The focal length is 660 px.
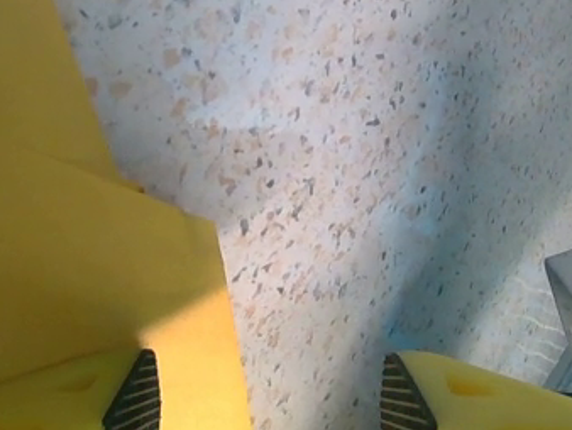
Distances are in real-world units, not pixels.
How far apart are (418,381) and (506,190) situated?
6.42 inches

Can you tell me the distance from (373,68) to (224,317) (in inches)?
2.29

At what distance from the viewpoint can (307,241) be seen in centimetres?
13.2

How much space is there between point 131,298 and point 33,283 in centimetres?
1.7

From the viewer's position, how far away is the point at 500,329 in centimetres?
27.5

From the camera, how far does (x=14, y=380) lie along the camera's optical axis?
79 mm

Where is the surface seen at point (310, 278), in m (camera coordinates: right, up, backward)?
(0.005, -0.013, -0.137)

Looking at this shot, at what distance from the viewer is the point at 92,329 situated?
0.088m

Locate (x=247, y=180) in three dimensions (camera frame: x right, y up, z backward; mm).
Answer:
(-6, 6, -110)

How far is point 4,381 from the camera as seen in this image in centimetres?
7.8

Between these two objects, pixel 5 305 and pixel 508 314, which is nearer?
pixel 5 305

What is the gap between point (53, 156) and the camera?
77 mm

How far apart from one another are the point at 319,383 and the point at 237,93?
79 millimetres

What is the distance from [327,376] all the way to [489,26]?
0.330ft

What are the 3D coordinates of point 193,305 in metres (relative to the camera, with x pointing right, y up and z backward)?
(-0.014, -0.014, -0.104)

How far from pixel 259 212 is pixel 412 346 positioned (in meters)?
0.098

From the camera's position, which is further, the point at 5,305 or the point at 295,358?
the point at 295,358

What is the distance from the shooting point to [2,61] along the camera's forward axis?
0.068 metres

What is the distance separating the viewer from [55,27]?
0.236ft

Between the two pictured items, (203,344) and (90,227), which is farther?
(203,344)

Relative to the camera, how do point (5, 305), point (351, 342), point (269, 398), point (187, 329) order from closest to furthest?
point (5, 305) → point (187, 329) → point (269, 398) → point (351, 342)

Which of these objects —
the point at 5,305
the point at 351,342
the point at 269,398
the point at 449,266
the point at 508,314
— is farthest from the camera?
the point at 508,314

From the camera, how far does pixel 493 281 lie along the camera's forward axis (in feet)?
0.809
